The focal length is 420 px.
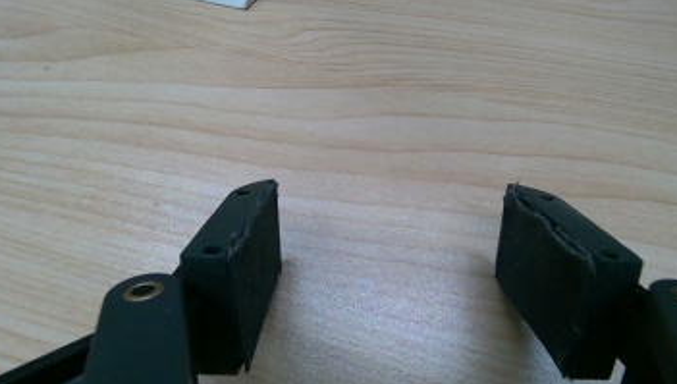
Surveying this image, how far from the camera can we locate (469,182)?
125 mm

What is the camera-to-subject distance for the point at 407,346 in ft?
0.312

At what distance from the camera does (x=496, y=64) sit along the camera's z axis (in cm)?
16.1

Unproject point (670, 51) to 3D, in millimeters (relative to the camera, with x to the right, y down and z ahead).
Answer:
(137, -58, 167)

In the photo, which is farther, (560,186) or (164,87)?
(164,87)

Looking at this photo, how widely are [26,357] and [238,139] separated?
3.06 inches

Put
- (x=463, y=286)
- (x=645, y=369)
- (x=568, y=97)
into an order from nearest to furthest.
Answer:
(x=645, y=369), (x=463, y=286), (x=568, y=97)

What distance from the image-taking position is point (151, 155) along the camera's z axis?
5.22 inches

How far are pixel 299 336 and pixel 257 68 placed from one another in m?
0.104

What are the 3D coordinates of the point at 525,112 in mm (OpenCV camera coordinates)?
(65, -28, 144)

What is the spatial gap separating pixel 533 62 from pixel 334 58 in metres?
0.078

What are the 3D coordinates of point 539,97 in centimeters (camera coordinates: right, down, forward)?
(7.3, -3.4, 14.9)

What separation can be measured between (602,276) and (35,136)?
16.1 cm

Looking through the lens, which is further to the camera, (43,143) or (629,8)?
(629,8)

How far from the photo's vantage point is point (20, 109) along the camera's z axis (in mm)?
147

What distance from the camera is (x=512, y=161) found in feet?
0.426

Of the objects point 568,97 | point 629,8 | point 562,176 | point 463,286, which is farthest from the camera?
point 629,8

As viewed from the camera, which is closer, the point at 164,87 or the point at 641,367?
the point at 641,367

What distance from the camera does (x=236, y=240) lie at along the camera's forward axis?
69mm

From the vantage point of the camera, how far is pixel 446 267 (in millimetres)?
108

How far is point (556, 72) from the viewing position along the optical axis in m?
0.158

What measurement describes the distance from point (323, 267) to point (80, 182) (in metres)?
0.078

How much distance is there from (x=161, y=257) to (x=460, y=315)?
0.253 feet
